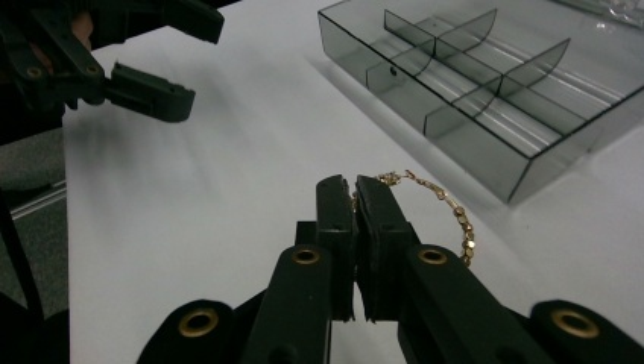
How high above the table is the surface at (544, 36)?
It's 0.02 m up.
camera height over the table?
The camera is at 0.16 m.
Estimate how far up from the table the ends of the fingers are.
The drop is 0.06 m.
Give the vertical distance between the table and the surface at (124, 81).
It's 0.07 m up.
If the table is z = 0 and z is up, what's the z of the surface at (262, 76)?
It's 0.00 m up.
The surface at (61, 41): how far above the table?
It's 0.09 m up.
